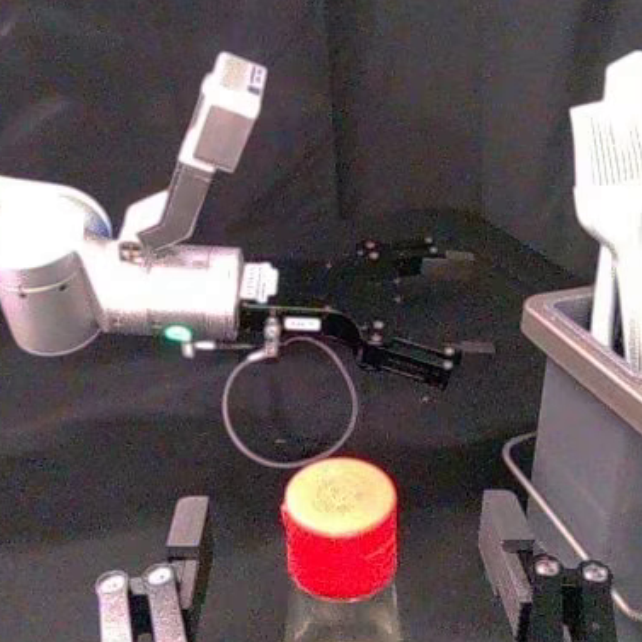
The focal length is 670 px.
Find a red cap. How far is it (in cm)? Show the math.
Position in the image: (341, 532)
Endpoints: (340, 457), (340, 600)
Size in pixels = 600 - 457 = 143 px
Real size ≈ 3.6 cm
Depth = focal length * real size / size in pixels = 670 * 3.6 / 143 = 16.9 cm
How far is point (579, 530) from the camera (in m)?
0.282
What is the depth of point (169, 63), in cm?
74.8
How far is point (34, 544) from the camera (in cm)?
37.8
